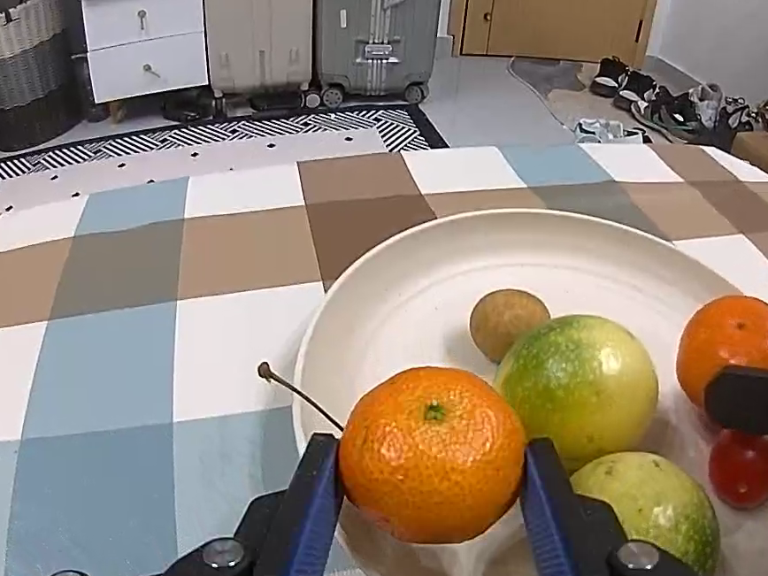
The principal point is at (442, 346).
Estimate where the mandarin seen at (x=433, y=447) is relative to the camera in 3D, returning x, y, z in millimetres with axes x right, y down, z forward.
1, 27, 103

